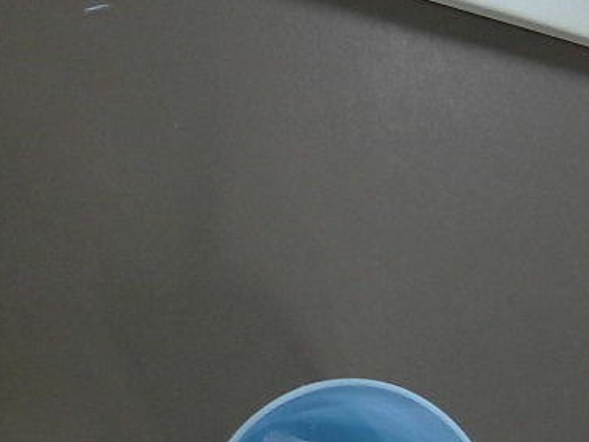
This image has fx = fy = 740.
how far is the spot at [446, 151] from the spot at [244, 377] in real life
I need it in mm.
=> 120 mm.
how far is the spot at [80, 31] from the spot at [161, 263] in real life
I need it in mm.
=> 92 mm.
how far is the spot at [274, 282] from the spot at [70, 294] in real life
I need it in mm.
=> 70 mm.
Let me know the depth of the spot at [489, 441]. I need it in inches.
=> 10.6 in.
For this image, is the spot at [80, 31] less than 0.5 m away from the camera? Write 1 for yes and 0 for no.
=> 1
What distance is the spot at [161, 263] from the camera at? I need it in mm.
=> 265 mm.
